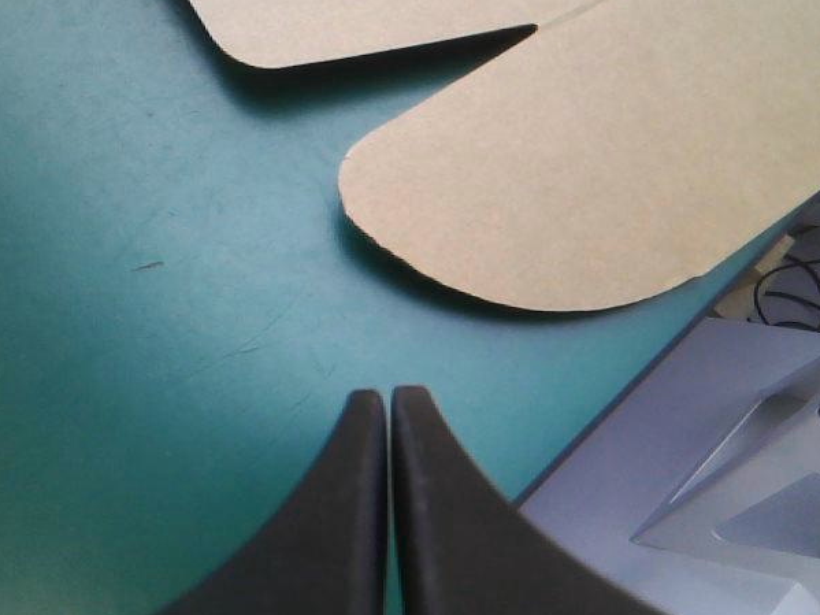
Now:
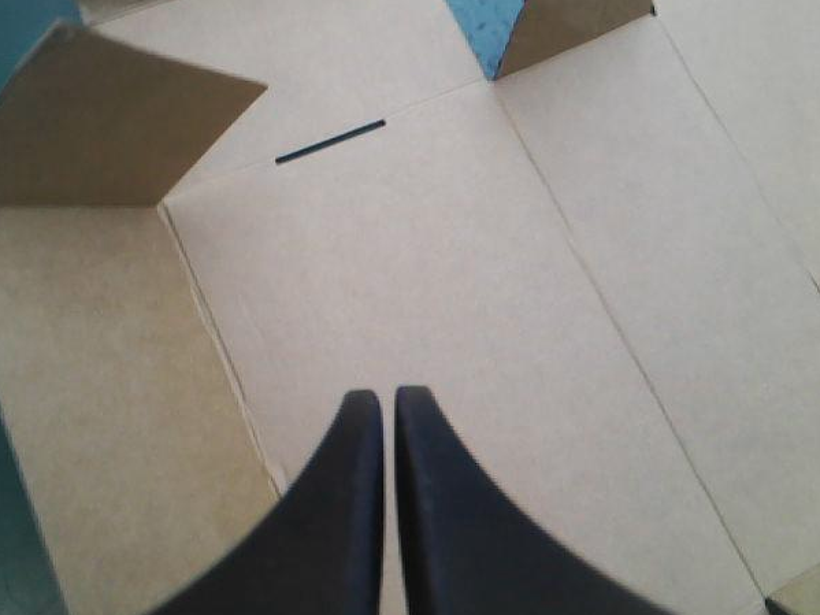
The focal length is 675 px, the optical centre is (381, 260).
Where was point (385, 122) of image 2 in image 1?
out of view
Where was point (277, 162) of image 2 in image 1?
out of view
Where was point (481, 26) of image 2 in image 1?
out of view
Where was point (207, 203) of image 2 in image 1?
out of view
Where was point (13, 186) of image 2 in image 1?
out of view
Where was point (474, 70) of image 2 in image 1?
out of view
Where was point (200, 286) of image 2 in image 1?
out of view
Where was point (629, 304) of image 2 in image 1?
out of view
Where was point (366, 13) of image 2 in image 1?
out of view
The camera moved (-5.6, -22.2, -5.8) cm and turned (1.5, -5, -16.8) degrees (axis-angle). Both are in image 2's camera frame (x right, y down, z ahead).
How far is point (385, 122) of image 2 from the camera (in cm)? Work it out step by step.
In image 1: out of view, so can't triangulate
Estimated depth: about 34.9 cm
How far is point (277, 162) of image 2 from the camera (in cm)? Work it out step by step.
In image 1: out of view, so can't triangulate
Estimated depth: about 33.9 cm
